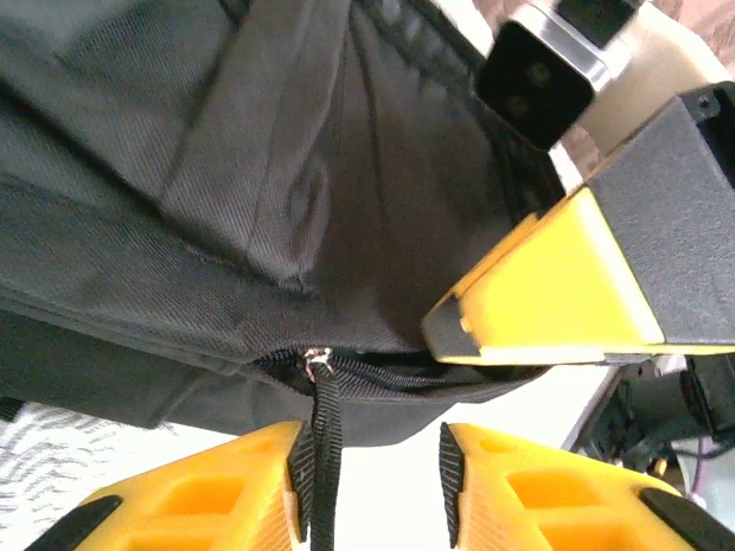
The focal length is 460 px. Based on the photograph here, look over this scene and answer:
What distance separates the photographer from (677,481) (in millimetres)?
463

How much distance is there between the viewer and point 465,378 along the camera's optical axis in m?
0.175

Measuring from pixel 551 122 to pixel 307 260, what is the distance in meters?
0.104

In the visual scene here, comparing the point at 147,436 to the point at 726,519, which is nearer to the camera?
the point at 147,436

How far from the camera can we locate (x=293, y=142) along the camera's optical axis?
144 mm

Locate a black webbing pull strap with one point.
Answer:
[325, 452]

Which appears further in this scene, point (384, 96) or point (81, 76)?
point (384, 96)

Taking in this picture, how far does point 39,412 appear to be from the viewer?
0.188 meters

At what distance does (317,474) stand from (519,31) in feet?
0.474

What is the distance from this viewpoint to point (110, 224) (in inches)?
4.48

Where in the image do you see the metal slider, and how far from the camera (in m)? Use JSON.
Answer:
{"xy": [314, 362], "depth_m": 0.130}

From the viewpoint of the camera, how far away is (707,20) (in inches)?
22.26

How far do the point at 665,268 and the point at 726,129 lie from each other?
0.152ft

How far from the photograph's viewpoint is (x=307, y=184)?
0.476 feet

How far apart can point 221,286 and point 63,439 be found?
127mm

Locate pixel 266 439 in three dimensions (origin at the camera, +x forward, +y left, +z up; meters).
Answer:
(0.083, 0.018, -0.029)

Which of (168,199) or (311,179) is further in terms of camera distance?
(311,179)

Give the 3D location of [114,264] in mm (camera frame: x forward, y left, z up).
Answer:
(111, 61, 3)

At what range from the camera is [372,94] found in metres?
0.257
